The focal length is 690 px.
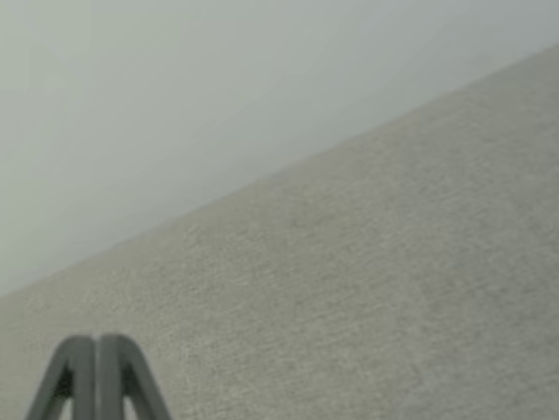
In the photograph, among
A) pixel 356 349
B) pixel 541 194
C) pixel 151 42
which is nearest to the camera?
pixel 356 349

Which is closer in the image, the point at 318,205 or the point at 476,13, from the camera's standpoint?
the point at 318,205

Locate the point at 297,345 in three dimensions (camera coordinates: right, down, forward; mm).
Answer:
(8, 58, 303)

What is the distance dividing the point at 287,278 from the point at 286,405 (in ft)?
0.29

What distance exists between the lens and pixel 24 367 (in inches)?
14.70

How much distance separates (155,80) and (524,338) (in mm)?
408

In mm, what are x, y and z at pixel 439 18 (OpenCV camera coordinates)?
(118, -146, 611)

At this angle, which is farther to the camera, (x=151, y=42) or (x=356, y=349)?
(x=151, y=42)

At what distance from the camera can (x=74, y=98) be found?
589 mm

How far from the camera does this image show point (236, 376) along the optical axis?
0.30 m

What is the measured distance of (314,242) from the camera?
37.3 centimetres

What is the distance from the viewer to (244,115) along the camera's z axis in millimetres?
621

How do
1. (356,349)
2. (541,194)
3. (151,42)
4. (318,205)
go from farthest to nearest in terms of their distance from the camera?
(151,42)
(318,205)
(541,194)
(356,349)

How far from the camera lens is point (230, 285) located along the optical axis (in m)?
0.36

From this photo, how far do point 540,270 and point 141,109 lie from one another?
0.39 m

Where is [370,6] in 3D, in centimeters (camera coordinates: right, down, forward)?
(6.5, -15.6, 59.8)

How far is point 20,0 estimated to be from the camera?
549 millimetres

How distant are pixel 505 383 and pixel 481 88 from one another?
0.25 meters

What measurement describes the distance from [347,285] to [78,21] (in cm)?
35.8

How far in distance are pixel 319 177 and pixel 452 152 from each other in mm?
79

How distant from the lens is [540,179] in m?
0.35

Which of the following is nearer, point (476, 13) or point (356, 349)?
point (356, 349)

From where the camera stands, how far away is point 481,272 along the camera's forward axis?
12.00 inches
